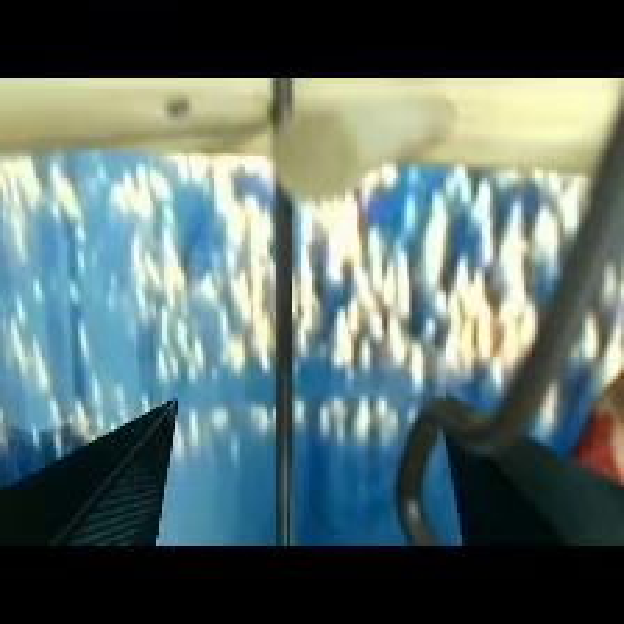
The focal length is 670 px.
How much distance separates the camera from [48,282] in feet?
0.746

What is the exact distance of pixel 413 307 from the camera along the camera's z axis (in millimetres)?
191

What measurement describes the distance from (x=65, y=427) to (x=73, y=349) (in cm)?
3.0

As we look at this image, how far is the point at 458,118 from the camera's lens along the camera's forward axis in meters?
0.174

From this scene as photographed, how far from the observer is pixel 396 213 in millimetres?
186

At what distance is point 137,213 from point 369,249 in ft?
0.245

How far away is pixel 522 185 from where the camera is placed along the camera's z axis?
6.85 inches

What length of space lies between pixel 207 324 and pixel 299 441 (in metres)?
0.047

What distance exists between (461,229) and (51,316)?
5.49 inches

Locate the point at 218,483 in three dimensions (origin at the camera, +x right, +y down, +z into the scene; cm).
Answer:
(-2.5, 5.4, 22.6)

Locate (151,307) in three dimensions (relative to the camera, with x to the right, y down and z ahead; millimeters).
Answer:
(-45, -5, 218)

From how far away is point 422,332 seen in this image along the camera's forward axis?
0.192m

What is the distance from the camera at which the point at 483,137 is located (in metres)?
0.173

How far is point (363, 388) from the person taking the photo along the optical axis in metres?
0.202

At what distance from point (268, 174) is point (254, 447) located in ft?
0.287

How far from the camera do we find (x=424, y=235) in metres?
0.185

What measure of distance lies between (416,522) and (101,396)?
113 millimetres

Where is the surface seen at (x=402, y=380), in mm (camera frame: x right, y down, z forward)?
(33, 17, 197)
